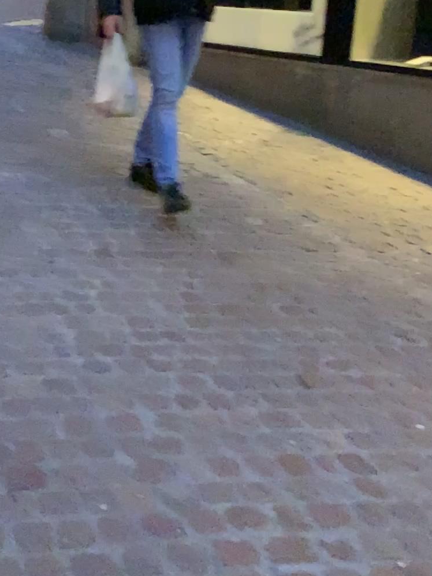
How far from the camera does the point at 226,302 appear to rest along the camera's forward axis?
331 centimetres

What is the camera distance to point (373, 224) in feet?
14.5

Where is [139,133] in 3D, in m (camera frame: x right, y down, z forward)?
(-0.34, -0.68, 4.03)

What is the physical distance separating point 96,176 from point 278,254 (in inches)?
43.0

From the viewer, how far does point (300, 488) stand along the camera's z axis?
7.37 feet

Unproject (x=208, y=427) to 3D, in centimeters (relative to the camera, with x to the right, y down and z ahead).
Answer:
(-2, 37, 245)

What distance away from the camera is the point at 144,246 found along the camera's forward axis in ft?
12.2

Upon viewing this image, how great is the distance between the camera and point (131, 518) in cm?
200

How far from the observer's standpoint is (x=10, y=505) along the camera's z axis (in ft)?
6.48

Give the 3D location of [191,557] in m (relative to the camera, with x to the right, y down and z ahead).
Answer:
(-0.05, 0.56, 1.91)

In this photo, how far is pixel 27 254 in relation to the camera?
3430mm

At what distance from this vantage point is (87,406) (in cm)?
244

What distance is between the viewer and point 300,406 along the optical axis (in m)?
2.67
